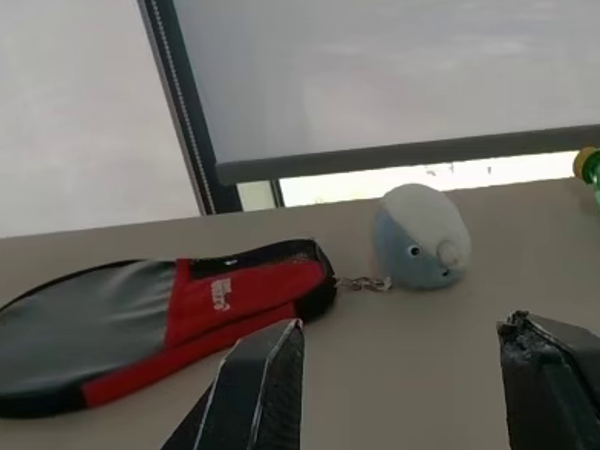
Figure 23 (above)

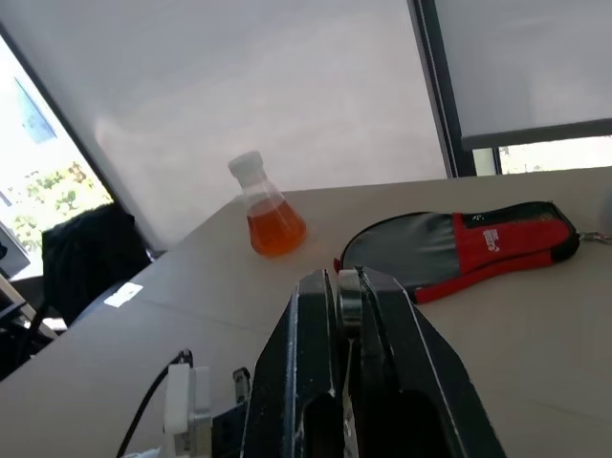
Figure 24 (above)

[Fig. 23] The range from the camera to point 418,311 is 41 cm.
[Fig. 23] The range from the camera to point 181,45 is 77 cm.
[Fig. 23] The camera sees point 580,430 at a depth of 6 cm.
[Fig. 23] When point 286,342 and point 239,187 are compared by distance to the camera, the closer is point 286,342.
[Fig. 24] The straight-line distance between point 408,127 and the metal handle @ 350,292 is 83 cm.
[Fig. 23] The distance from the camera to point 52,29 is 82 cm.
